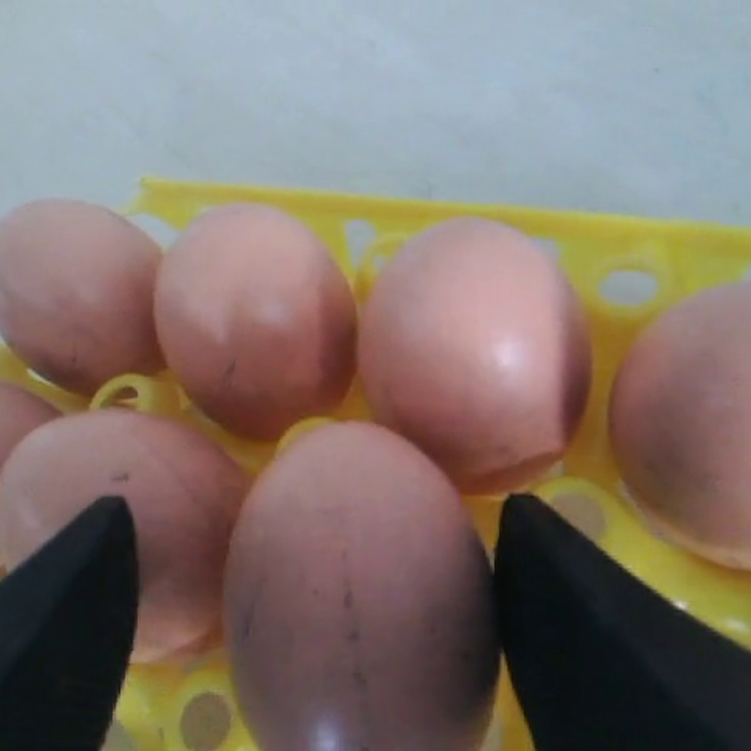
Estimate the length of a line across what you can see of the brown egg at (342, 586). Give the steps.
Actual size ≈ 3.8 cm
Edge pixels: (226, 586), (492, 586)
Apparent size = 492 - 226 = 266 px
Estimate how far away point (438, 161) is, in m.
0.248
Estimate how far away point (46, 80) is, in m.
0.354
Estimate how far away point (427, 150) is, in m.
0.252
